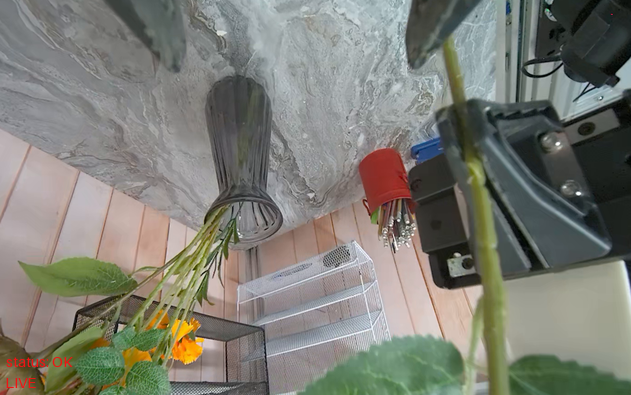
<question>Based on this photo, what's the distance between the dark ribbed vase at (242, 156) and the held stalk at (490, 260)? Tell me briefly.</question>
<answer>Straight line: 0.35 metres.</answer>
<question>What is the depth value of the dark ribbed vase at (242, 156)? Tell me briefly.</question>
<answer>About 0.40 metres from the camera.</answer>
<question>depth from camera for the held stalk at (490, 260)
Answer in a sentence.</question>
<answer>The depth is 0.09 metres.</answer>
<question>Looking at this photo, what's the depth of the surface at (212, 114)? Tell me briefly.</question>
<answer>About 0.44 metres from the camera.</answer>
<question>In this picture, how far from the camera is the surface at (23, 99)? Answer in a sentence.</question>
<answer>The camera is 0.43 metres from the surface at (23, 99).</answer>
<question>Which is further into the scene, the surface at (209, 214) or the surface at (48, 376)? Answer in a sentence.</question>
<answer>The surface at (209, 214) is the more distant one.</answer>
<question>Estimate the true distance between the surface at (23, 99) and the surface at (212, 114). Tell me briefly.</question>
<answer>Best guess: 0.28 metres.</answer>
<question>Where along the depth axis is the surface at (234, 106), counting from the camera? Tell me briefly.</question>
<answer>Maybe 0.43 metres.</answer>
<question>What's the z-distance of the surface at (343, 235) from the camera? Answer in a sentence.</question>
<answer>It's about 0.83 metres away.</answer>
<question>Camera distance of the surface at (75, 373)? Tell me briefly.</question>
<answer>0.23 metres.</answer>
